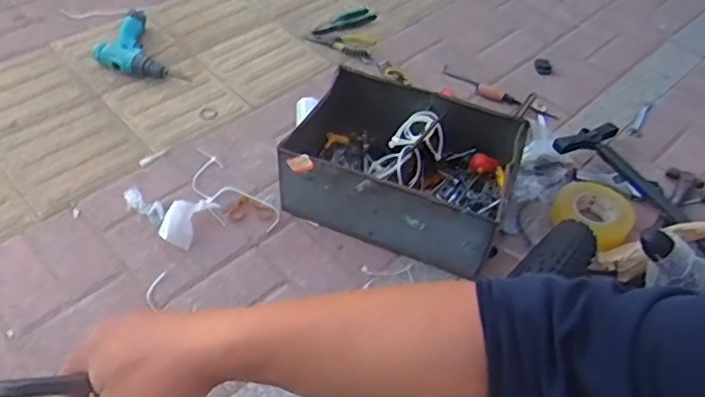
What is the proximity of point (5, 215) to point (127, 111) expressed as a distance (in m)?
0.33

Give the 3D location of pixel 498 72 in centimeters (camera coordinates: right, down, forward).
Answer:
(38.6, -33.2, 153.4)

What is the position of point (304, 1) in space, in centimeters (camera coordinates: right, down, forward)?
(-13.1, -53.3, 157.5)

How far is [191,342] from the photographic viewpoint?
0.38 m

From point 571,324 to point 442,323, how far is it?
0.08 metres

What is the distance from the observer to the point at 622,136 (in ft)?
4.25

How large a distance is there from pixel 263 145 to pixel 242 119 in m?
0.09

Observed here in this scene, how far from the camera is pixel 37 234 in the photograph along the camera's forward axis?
1064 millimetres

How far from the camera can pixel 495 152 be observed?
117.4 centimetres

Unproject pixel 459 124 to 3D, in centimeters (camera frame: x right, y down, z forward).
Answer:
(21.2, -14.6, 114.8)

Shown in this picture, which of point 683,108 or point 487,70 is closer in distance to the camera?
point 683,108

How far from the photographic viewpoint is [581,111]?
4.439 feet

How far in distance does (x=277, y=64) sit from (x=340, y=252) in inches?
21.70

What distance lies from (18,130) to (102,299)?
47.6 cm

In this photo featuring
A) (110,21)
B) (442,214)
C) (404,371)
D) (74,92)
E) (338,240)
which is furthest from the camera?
(110,21)

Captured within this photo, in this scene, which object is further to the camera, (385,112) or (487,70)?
(487,70)

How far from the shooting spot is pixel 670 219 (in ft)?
3.61

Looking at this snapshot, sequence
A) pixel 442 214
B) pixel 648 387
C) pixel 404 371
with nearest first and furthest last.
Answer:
pixel 648 387 < pixel 404 371 < pixel 442 214

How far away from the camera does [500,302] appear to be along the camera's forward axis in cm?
37.4

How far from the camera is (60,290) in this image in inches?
39.03

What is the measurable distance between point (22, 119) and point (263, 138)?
0.51 m

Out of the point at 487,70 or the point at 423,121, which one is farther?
the point at 487,70

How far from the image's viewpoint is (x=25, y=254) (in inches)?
40.67
